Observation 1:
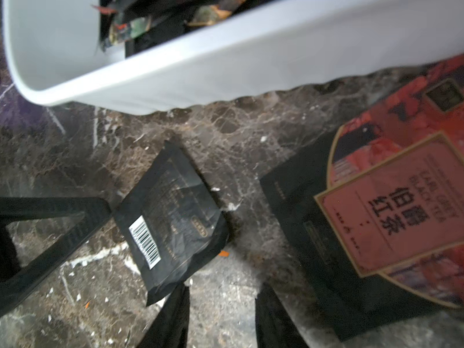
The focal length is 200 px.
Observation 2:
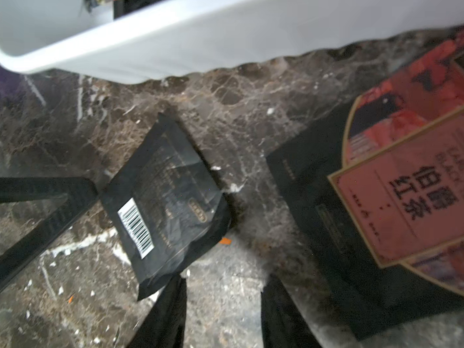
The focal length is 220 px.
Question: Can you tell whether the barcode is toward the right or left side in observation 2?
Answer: Left.

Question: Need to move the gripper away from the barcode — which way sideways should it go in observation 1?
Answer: Right.

